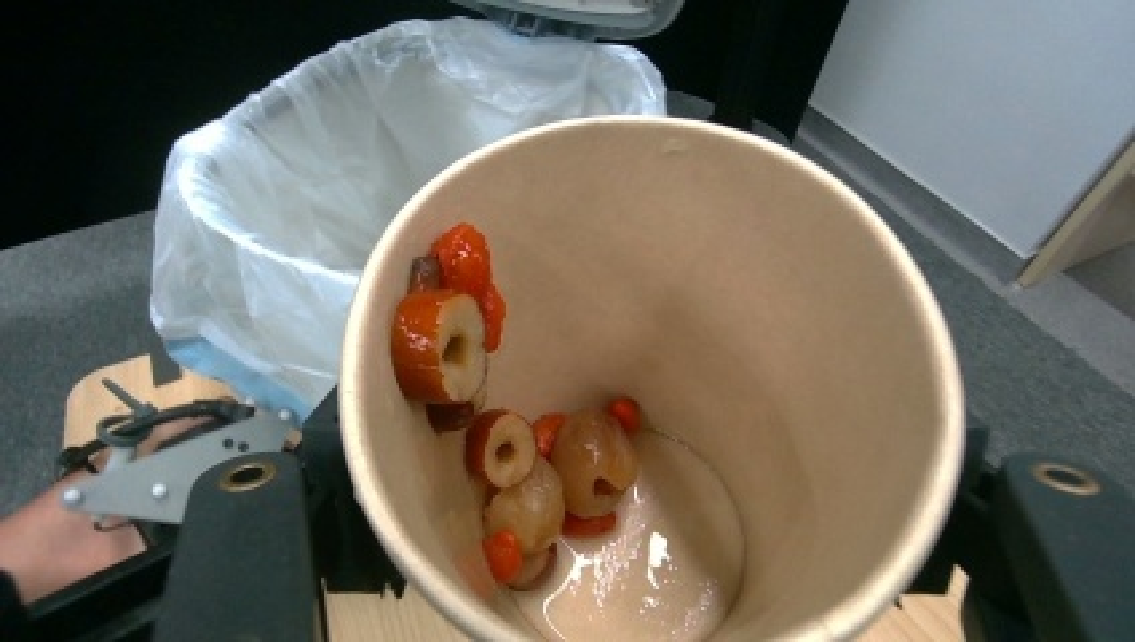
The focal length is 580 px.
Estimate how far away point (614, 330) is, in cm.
14.1
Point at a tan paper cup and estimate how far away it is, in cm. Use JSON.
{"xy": [716, 290], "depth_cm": 11.6}
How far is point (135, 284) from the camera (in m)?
1.384
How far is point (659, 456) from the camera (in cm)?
16.0
